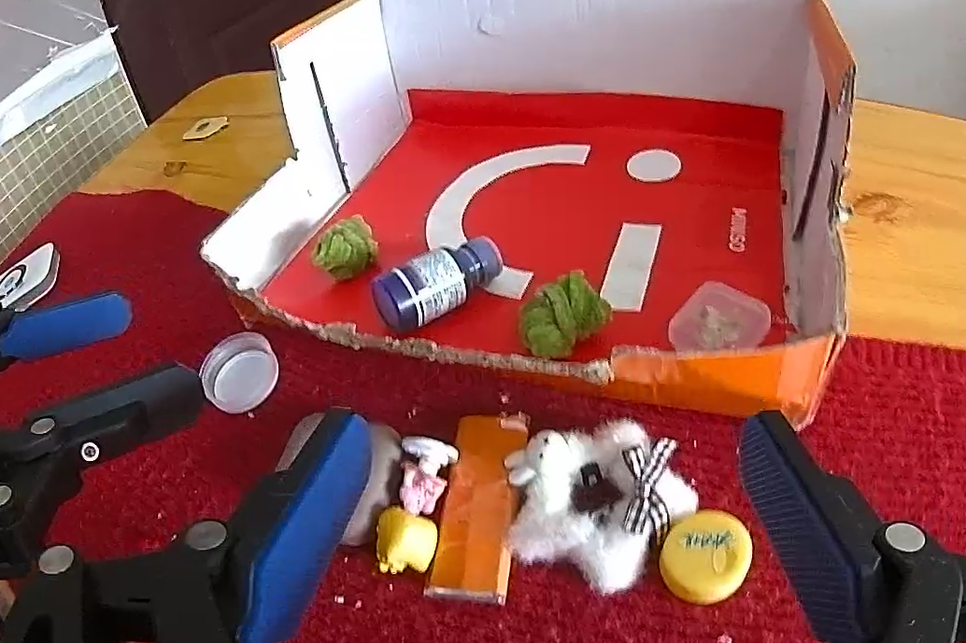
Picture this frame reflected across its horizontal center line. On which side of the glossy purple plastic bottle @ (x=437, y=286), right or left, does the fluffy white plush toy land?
right
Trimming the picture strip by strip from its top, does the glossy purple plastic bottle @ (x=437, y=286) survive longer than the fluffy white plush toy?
no
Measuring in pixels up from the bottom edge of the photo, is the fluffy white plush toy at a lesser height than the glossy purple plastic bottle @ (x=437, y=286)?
yes
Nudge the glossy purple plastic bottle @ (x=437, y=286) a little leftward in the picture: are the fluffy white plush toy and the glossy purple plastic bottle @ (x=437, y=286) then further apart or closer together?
further apart
